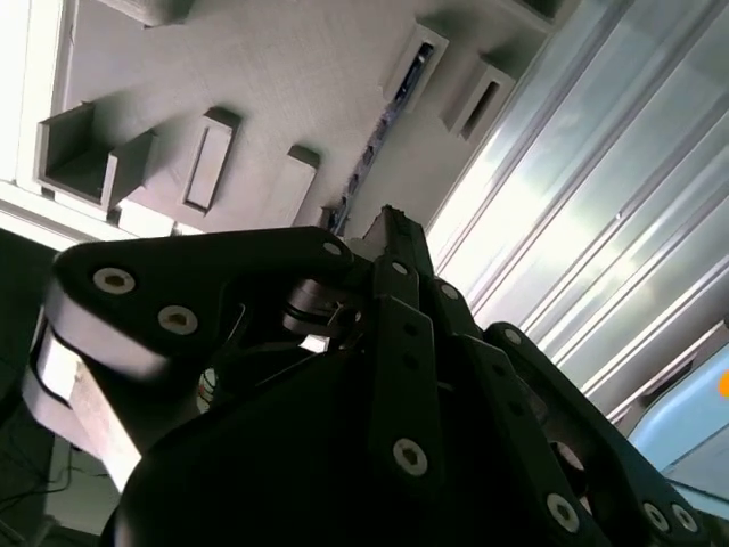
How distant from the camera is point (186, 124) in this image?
0.24 m

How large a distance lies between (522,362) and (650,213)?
206 millimetres

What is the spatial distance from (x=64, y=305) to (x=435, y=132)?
0.21m

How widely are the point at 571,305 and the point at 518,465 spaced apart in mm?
258

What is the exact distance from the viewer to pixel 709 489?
34.6 centimetres

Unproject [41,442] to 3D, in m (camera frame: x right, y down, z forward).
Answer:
(-1.135, 0.611, 1.575)

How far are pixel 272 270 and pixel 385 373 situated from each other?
36 millimetres

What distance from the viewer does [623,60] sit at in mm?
223

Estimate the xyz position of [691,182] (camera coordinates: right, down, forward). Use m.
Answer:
(0.188, -0.050, 0.255)

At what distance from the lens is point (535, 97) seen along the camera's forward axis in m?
0.23

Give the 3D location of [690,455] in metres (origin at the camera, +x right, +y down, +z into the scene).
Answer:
(0.237, 0.134, 0.322)

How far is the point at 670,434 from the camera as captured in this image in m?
0.31

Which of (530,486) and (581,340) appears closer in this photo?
(530,486)

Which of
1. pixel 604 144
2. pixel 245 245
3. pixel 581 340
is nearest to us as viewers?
pixel 245 245

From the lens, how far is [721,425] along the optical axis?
30.3 centimetres

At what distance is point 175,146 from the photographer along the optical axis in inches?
9.83

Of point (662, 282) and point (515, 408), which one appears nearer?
point (515, 408)

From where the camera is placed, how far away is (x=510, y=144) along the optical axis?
24.7 cm

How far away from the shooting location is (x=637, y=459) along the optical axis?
0.312 ft

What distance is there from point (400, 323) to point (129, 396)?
0.173 feet

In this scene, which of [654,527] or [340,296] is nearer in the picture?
[654,527]

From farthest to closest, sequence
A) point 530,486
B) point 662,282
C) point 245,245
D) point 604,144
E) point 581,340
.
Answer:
point 581,340
point 662,282
point 604,144
point 245,245
point 530,486

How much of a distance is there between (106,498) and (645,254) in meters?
2.10
